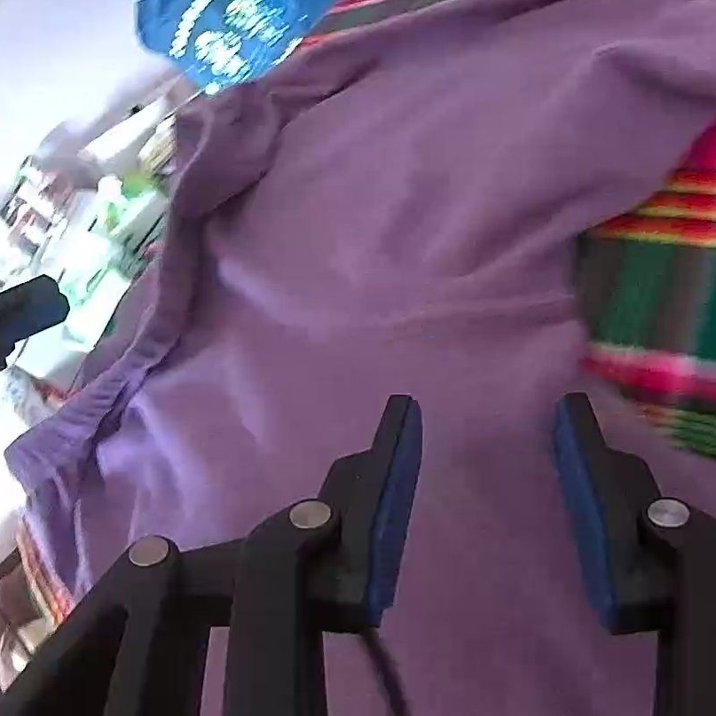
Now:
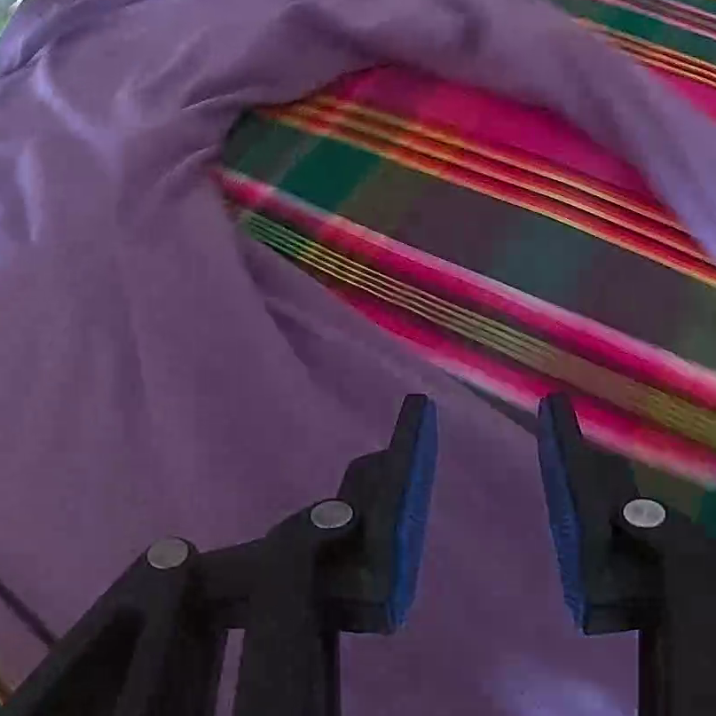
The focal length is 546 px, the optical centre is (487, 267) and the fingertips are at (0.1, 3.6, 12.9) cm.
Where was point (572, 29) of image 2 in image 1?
out of view
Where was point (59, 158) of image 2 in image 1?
[294, 376]
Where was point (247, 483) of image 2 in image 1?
out of view
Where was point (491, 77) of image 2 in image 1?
out of view
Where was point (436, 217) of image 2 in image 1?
out of view
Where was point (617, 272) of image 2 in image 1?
out of view
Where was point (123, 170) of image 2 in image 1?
[432, 382]
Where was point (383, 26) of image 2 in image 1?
out of view
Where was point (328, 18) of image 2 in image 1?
[658, 62]
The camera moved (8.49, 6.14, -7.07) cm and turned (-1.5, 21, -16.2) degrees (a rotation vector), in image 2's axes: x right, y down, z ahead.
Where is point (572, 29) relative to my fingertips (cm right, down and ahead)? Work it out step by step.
Same point in image 1: out of view, so can't triangulate
Estimated depth ~ 23.0 cm
Right of the camera ~ 3.9 cm
Down from the camera ~ -10.8 cm
From the fingertips = (right, down, depth) - fingertips = (3.9, -10.8, 23.0) - (0.1, 3.6, 12.9) = (3.8, -14.4, 10.1) cm
Between the fingers? no
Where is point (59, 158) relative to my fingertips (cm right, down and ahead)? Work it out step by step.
Same point in image 1: (294, 376)
Lens distortion: too large to triangulate
Estimated depth ~ 21.7 cm
Right of the camera ~ -22.5 cm
Down from the camera ~ -5.7 cm
From the fingertips = (right, down, depth) - fingertips = (-22.5, -5.7, 21.7) - (0.1, 3.6, 12.9) = (-22.6, -9.3, 8.8) cm
Between the fingers? no
